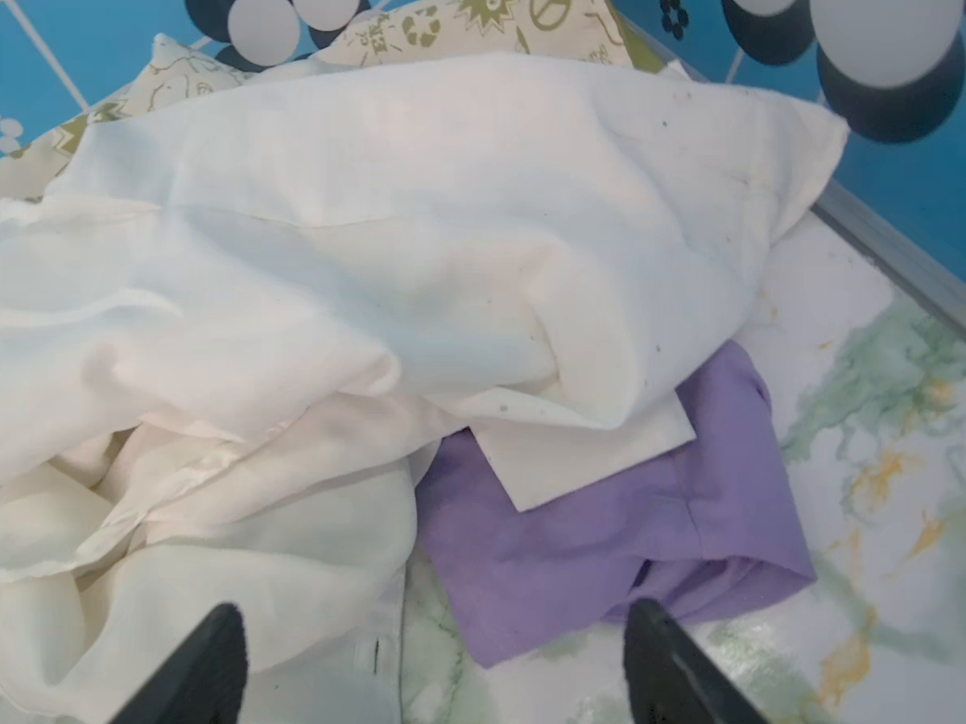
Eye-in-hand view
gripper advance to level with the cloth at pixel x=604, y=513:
9.3cm
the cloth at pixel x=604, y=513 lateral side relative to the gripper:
right
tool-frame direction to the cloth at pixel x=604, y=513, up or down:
down
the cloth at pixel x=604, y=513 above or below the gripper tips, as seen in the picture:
above
